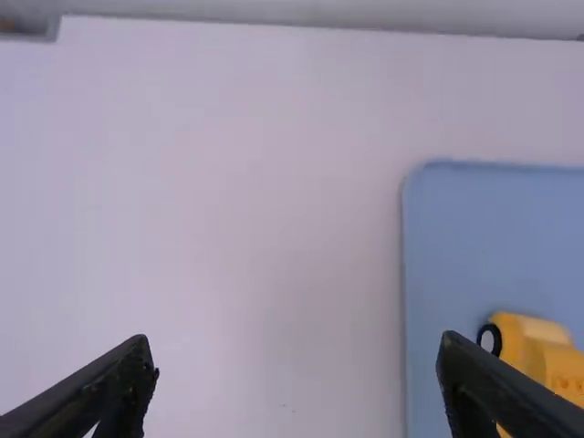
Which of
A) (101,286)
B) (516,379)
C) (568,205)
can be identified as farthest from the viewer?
(568,205)

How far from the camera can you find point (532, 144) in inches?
13.14

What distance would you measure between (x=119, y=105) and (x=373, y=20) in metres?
0.268

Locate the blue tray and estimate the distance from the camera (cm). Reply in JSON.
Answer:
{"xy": [492, 236], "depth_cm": 30.9}

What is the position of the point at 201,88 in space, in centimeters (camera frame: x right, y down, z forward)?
(-8.6, -12.5, 33.2)

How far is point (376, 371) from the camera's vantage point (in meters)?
0.283

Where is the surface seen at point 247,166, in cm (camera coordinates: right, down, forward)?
(-4.0, -5.0, 31.6)

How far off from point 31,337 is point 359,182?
29.5 centimetres

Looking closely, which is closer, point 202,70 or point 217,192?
point 217,192

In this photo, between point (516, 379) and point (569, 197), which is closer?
point (516, 379)

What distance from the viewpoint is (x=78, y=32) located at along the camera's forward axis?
1.118 feet

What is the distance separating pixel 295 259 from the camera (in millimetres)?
299

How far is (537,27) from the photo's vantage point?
14.59 inches

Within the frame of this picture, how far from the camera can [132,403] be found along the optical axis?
8.4cm

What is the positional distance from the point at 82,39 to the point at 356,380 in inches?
15.58

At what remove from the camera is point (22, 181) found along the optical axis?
30.5cm

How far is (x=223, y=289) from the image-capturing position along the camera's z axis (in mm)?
291

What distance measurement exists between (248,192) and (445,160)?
176 mm
